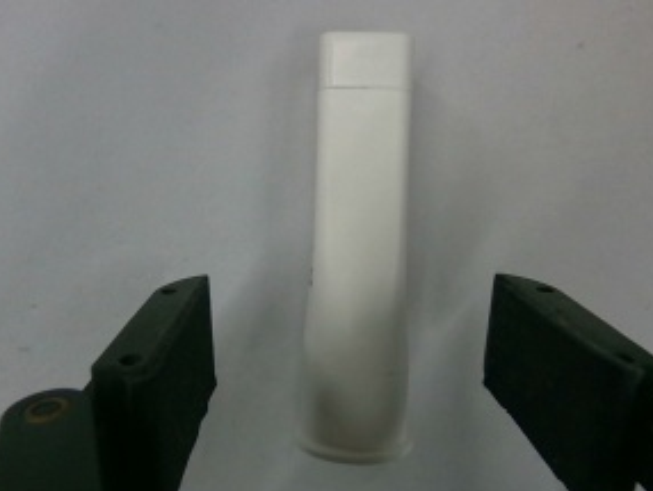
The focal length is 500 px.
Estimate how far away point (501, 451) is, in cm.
13.6
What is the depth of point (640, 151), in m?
0.13
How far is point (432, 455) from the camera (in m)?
0.14
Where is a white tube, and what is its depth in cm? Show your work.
Position in the image: (359, 245)
Endpoints: (354, 462), (357, 33)
Size in pixels = √((357 − 354)² + (462 − 33)²) = 429 px
Physical size ≈ 9.8 cm
Distance from the camera = focal length × physical size ÷ size in pixels = 500 × 9.8 ÷ 429 = 11.4 cm
